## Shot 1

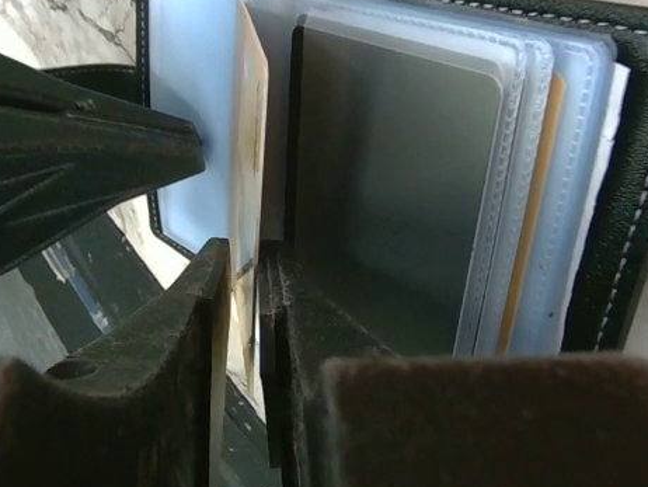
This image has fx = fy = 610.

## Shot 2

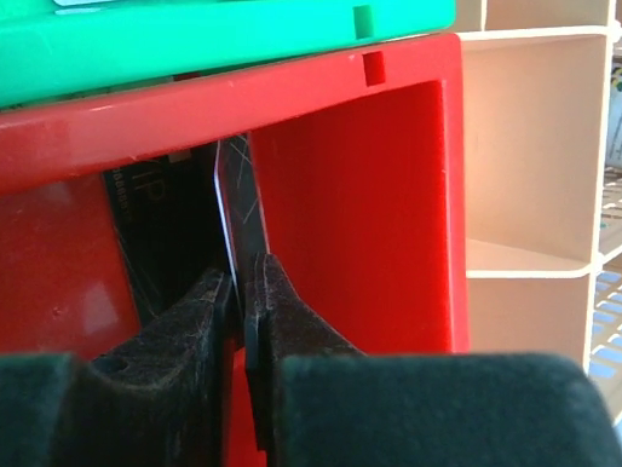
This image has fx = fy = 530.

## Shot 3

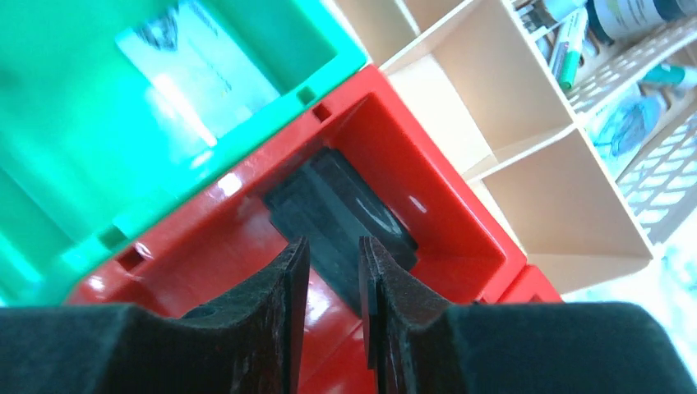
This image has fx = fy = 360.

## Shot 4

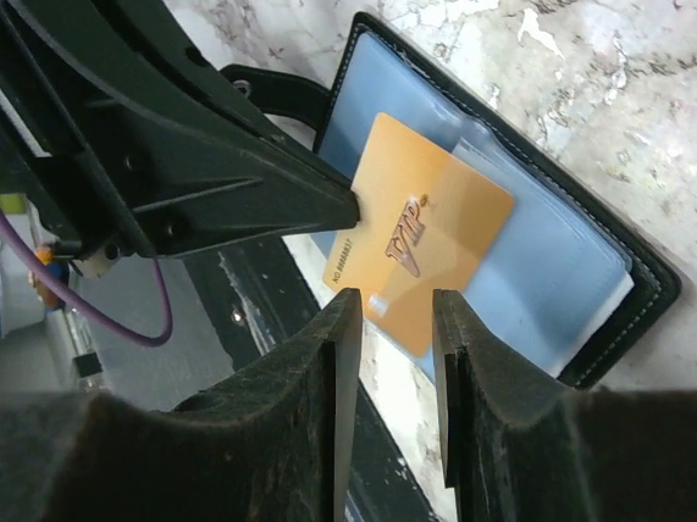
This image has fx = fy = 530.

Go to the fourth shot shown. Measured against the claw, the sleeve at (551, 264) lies right.
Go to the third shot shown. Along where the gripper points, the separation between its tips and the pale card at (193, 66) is 11 centimetres.
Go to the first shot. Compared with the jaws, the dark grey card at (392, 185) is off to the right.
